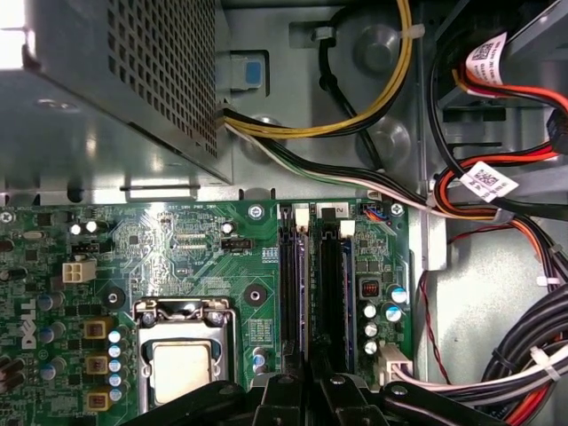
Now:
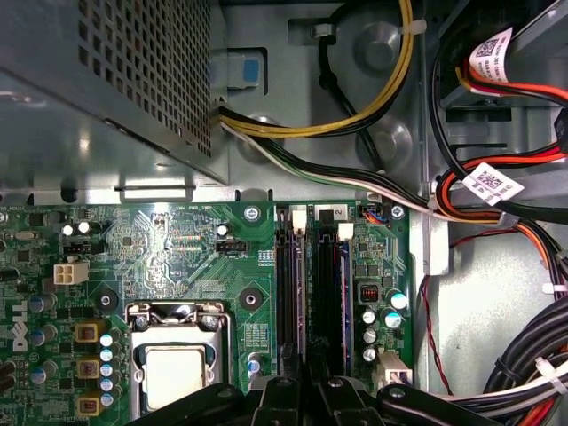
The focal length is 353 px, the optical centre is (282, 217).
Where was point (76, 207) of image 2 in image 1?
[83, 207]
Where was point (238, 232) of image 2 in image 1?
[242, 230]
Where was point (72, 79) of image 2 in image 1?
[103, 86]
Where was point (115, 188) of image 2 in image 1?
[121, 188]
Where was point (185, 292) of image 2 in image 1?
[191, 289]
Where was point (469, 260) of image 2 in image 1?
[466, 255]
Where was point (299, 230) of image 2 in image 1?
[302, 227]
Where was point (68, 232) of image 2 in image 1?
[76, 232]
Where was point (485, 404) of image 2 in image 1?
[482, 392]
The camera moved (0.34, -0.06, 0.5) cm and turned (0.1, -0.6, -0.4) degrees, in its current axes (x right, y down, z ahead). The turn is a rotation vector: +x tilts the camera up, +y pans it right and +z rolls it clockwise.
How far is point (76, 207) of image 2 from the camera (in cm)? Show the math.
In image 1: (83, 207)
Lens distortion: small
With the camera's turn undone = (83, 207) rotated by (-0.1, 0.6, 0.4) degrees = (88, 206)
Shift in x = 88 − 76 = 12 px
Pixels from centre = 88 − 282 = -194 px
Depth = (focal length × move right − pixels from centre × move ahead) ÷ shift = (353 × 0.34 − (-194) × 0.5) ÷ 12 = (120.02 − (-97)) ÷ 12 = 217.02 ÷ 12 = 18.1 cm
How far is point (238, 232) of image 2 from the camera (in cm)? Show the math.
In image 1: (242, 230)
Lens distortion: small
With the camera's turn undone = (242, 230) rotated by (-0.1, 0.6, 0.4) degrees = (246, 230)
Shift in x = 246 − 238 = 8 px, too small to triangulate
Estimated depth ≈ 17.9 cm
